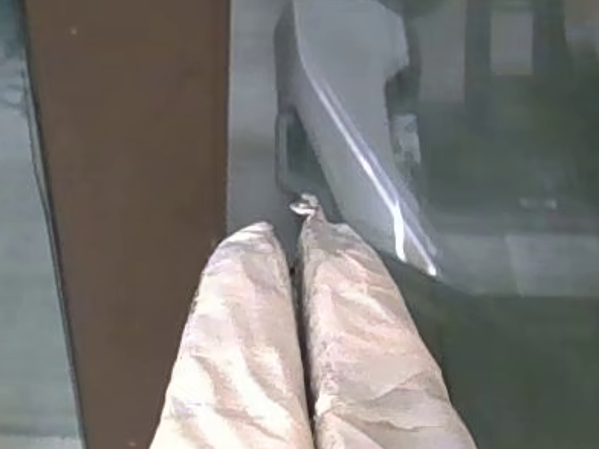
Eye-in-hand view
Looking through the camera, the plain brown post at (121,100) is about 0.392 metres away.
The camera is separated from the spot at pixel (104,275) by 0.461 metres.
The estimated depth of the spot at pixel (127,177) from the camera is 0.420 metres.
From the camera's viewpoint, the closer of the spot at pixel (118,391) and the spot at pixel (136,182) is the spot at pixel (136,182).
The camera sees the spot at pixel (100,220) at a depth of 0.436 metres.
